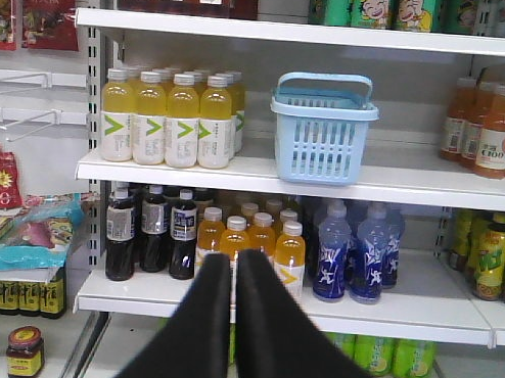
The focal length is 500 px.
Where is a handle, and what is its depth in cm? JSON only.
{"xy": [333, 78], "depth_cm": 91.0}
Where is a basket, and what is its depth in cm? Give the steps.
Pixel: (322, 124)
Edge pixels: (277, 126), (366, 130)
Apparent span = √((366 - 277)² + (130 - 126)²) = 89 px
True span ≈ 16.1 cm
Depth = focal length × true span / apparent span = 500 × 16.1 / 89 = 90.4 cm
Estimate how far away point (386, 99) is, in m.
1.28
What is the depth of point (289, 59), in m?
1.27
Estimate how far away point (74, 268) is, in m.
1.43
